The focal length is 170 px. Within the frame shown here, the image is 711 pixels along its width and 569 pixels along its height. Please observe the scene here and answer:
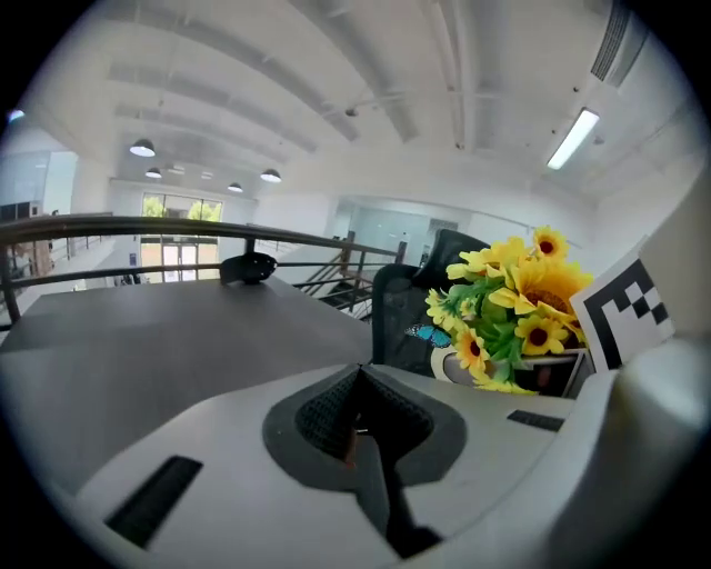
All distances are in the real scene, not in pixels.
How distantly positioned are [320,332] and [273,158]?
6.17m

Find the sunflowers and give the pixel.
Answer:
(511, 312)

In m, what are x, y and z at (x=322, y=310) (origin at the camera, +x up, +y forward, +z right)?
(-0.092, 0.601, -0.146)

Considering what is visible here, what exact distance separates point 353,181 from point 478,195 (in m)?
2.93

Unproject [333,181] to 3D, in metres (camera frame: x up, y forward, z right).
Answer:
(2.842, 4.170, -0.794)

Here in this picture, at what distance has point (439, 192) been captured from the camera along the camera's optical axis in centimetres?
312.8

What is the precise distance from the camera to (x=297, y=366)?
308 mm

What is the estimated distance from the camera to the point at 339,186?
4.12 m

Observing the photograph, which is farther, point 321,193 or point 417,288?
point 321,193

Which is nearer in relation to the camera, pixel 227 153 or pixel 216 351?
pixel 216 351

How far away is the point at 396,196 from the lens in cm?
354.5

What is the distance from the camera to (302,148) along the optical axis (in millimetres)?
3834

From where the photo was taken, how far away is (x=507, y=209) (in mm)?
2560

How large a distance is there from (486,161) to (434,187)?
1.27 meters

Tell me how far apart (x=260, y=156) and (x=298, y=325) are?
20.374 feet

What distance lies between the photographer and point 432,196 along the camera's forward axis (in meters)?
3.20

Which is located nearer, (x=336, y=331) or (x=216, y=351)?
(x=216, y=351)

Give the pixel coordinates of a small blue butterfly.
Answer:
[428, 332]

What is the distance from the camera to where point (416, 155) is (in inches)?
126.20
